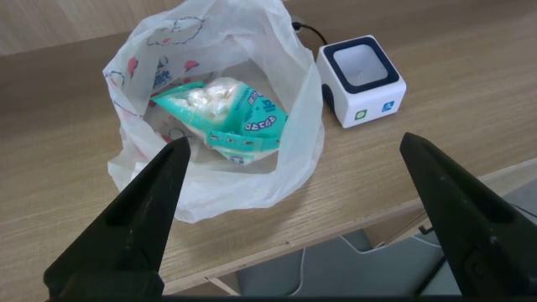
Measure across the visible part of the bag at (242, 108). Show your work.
Real size ≈ 22.9 cm
Edge pixels: (118, 115), (322, 104)
Size in pixels = √((322 − 118)² + (115 − 104)²) = 204 px
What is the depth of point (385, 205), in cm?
33.9
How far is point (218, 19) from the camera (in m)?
0.40
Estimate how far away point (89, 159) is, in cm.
36.8
